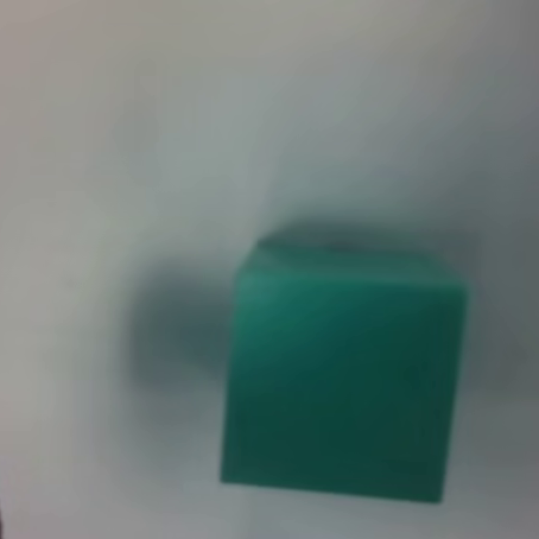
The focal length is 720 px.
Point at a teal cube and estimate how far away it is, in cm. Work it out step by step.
Location: (341, 374)
Edge pixels: (230, 349), (457, 371)
Span in pixels = √((457 − 230)² + (371 − 349)²) = 228 px
Actual span ≈ 3.8 cm
Distance = focal length × actual span ÷ span in pixels = 720 × 3.8 ÷ 228 = 12.0 cm
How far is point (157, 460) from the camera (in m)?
0.158
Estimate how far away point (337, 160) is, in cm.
14.7
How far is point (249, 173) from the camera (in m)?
0.148
